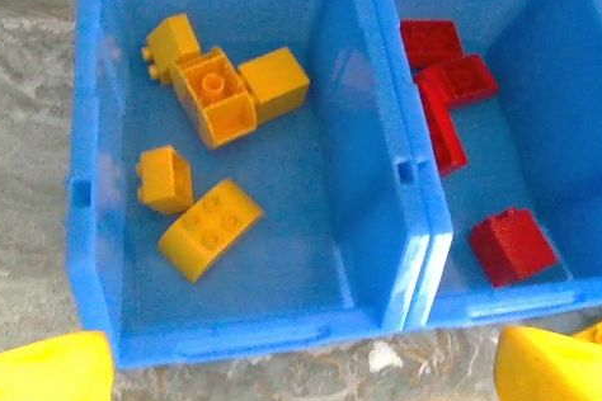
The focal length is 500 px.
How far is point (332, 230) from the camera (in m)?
0.330
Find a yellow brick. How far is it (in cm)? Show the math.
Location: (276, 78)
Opposite edges: (265, 54), (287, 112)
Span in the image = √((287 - 265)² + (112 - 54)²) = 62 px
Actual span ≈ 4.2 cm
Distance from the camera = focal length × actual span / span in the image = 500 × 4.2 / 62 = 33.9 cm
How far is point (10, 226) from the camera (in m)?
0.301
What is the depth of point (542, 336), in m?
0.083
